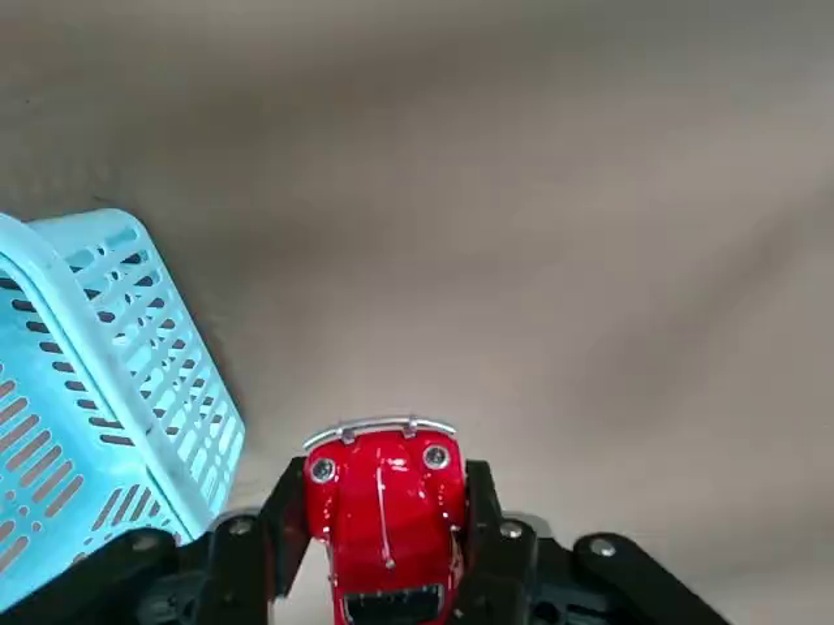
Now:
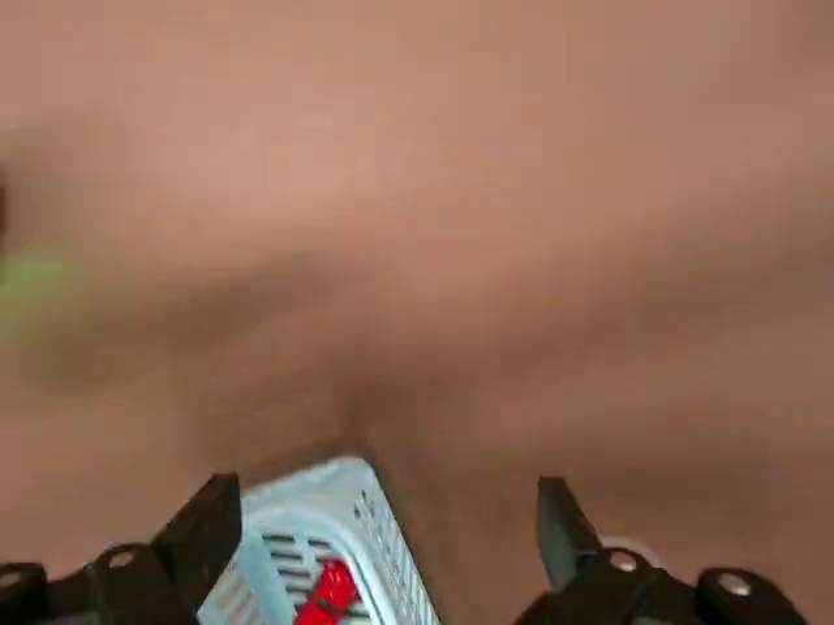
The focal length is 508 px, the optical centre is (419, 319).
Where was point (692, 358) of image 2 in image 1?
[544, 90]
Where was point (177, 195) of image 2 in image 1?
out of view
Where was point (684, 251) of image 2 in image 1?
out of view
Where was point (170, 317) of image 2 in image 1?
out of view
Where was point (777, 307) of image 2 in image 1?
[648, 31]
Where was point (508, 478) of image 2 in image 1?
[321, 229]
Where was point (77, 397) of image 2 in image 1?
out of view
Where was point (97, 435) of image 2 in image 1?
out of view
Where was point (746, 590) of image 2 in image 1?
on the gripper
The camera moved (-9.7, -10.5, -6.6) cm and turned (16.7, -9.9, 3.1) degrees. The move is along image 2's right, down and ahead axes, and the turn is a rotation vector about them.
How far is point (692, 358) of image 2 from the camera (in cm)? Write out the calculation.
In image 1: (544, 90)
Lens distortion: small
With the camera's turn undone = (544, 90) rotated by (-16.7, 9.9, -3.1) degrees = (619, 236)
Shift in y = 236 - 358 = -122 px
Pixels from centre = 236 - 319 = -83 px
Depth = (focal length · move down - pixels from centre · move ahead) / shift = (508 · (-10.5) - (-83) · (-6.6)) / (-122) = (-5334 - 547.8) / (-122) = -5881.8 / (-122) = 48.2 cm
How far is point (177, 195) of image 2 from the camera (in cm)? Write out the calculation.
In image 1: out of view, so can't triangulate
Estimated depth ≈ 50.8 cm
